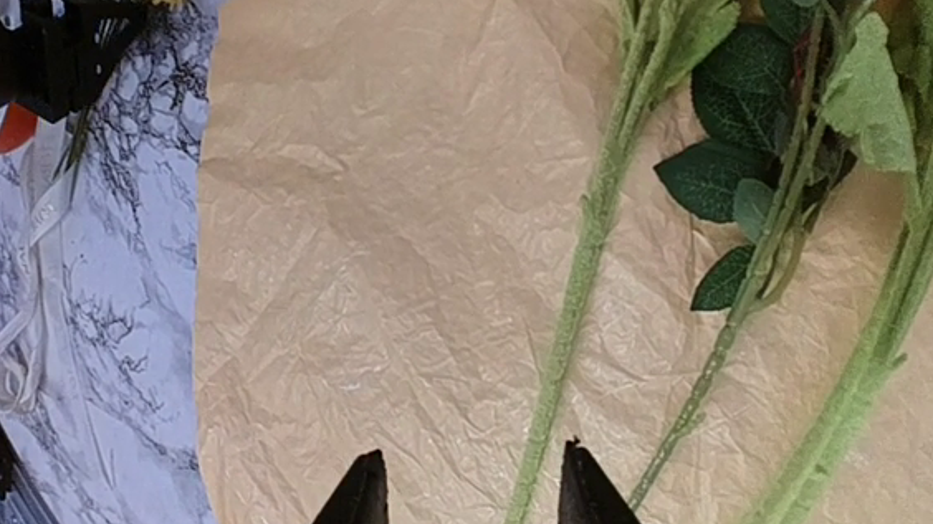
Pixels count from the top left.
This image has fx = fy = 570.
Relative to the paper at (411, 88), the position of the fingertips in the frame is lower.
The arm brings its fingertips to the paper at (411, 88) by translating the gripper 25 millimetres left, 18 millimetres up and 188 millimetres forward.
